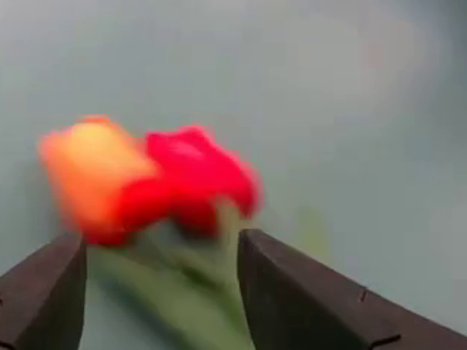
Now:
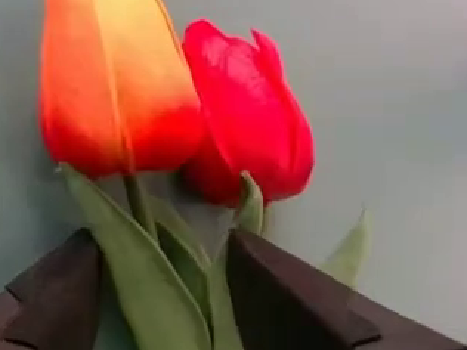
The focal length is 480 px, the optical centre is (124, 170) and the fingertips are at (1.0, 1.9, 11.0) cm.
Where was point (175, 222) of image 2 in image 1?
[187, 255]
